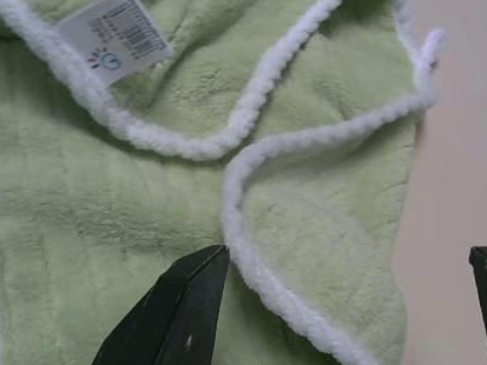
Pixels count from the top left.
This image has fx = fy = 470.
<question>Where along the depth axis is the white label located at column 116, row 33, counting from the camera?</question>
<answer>14.2 cm from the camera.</answer>
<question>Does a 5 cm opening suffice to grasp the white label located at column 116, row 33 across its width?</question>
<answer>yes</answer>
